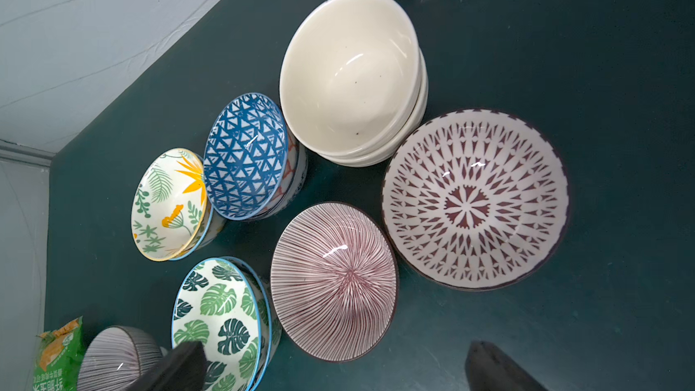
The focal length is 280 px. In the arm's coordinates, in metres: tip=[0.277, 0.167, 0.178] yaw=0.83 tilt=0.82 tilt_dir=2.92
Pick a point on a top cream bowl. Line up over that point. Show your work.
Top cream bowl: pixel (350, 75)
Spot straight below the gripper: (417, 306)
Error right in the image ≈ -0.037 m
Error up in the image ≈ 0.189 m
Image right, in the arm's axes = (cos(yaw), sin(yaw)) = (cos(0.83), sin(0.83)) = (0.675, 0.738)
Image up, in the arm's axes = (-sin(yaw), cos(yaw)) = (-0.738, 0.675)
Move = error right × image right + error up × image up = -0.037 × (0.675, 0.738) + 0.189 × (-0.738, 0.675) = (-0.164, 0.100) m
New position = tip + move = (0.277, 0.167) + (-0.164, 0.100) = (0.113, 0.267) m
Distance to move = √((-0.164)² + 0.100²) = 0.192 m
Lined up already (within 0.02 m)? 0.192 ≥ 0.02, so no
